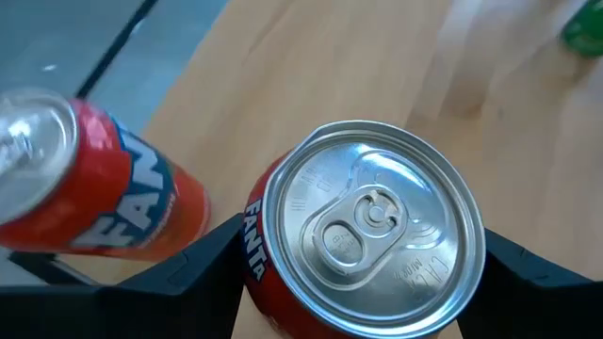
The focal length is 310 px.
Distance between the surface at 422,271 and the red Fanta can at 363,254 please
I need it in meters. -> About 0.015 meters.
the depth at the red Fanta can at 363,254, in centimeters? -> About 7.2 centimeters.
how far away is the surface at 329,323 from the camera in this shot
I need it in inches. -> About 2.5 inches.
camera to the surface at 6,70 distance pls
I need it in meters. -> About 1.539 meters.
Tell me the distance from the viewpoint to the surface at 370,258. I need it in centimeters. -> About 7.2 centimeters.
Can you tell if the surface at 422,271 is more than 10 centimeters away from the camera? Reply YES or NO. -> NO.
